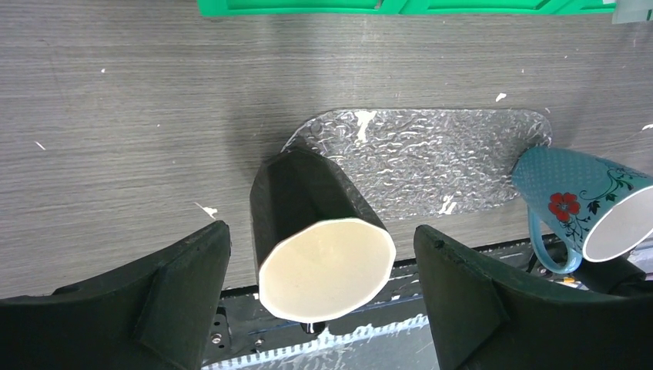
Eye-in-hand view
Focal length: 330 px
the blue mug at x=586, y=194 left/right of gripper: right
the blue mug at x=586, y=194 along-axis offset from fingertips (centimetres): 8.7
